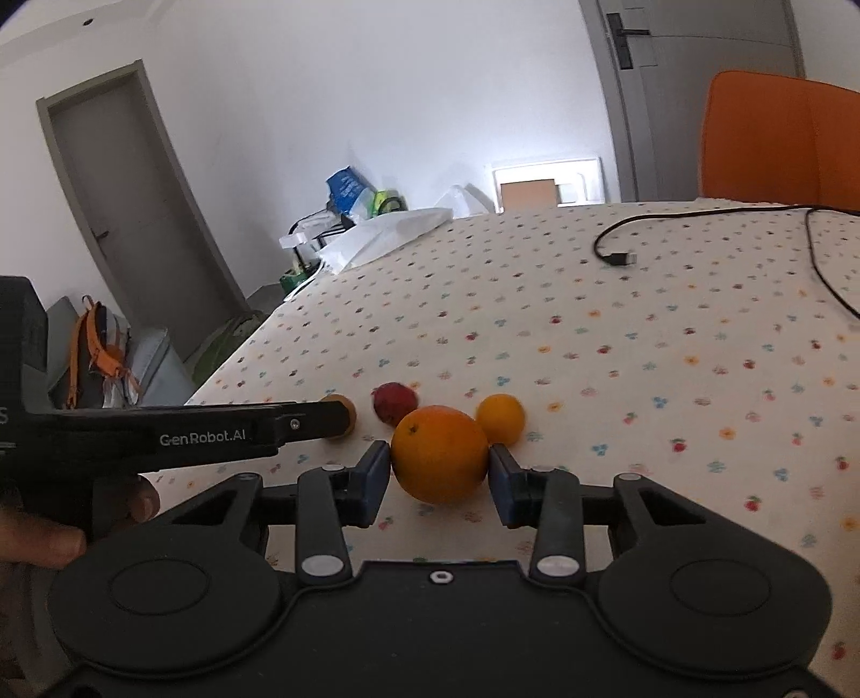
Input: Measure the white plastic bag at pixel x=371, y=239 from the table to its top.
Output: 3.3 cm
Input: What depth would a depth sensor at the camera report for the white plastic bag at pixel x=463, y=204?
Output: 152.6 cm
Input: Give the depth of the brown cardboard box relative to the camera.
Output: 154.6 cm
